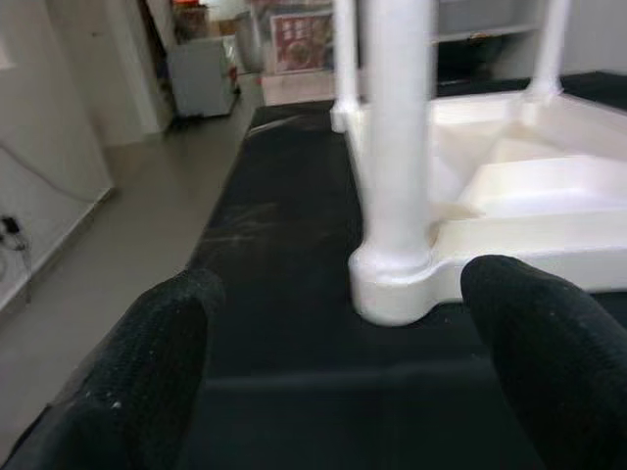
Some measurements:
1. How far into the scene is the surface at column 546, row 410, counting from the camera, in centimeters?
7.0
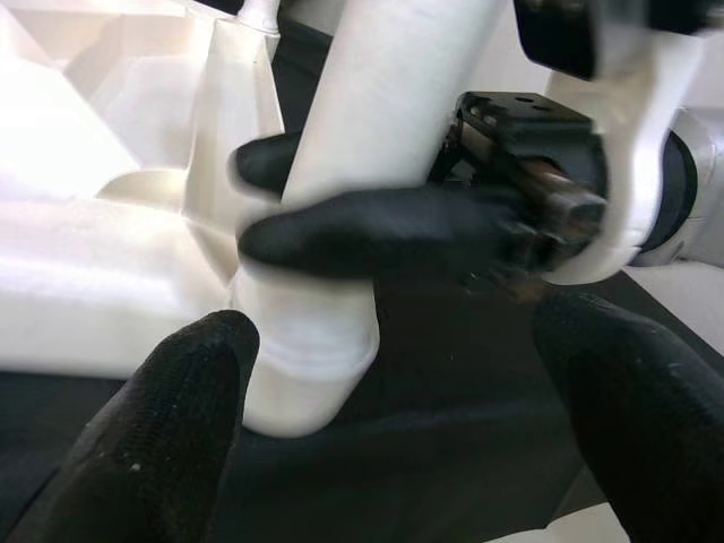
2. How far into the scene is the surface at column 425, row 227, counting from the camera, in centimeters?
10.7
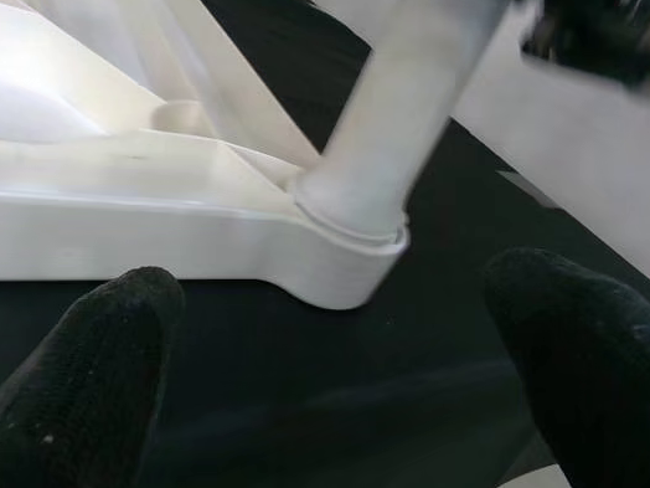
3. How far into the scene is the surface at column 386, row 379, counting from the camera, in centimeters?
22.9
